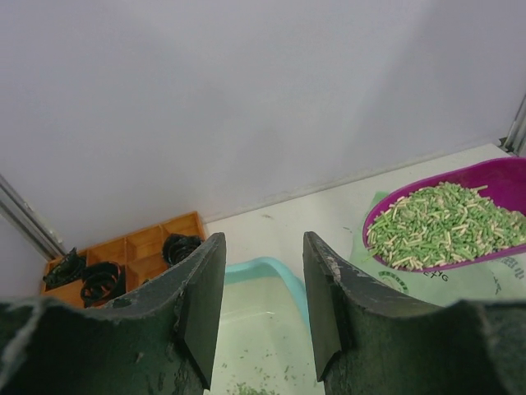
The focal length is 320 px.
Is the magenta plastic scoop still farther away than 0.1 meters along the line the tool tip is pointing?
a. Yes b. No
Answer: b.
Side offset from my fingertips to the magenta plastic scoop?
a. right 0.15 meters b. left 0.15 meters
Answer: a.
